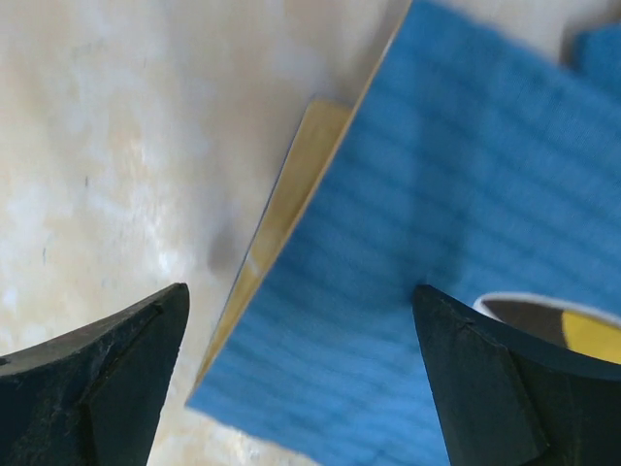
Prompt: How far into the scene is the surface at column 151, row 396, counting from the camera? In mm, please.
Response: 114 mm

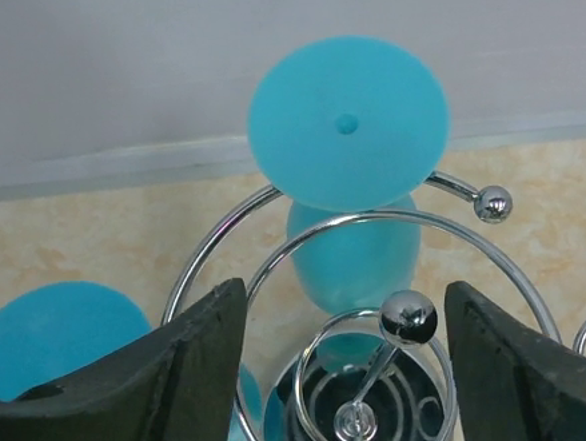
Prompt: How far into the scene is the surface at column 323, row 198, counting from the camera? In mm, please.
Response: 179 mm

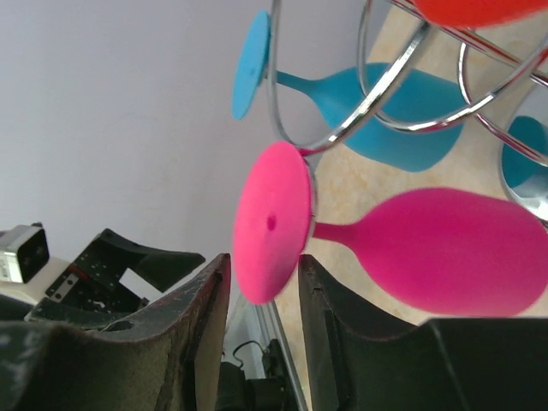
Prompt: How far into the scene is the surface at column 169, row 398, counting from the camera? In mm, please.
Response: 63 mm

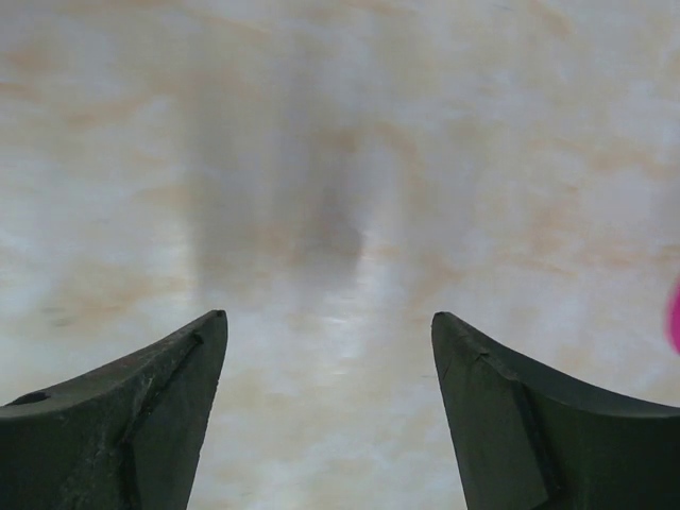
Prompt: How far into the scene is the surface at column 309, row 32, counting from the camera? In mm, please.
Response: 177 mm

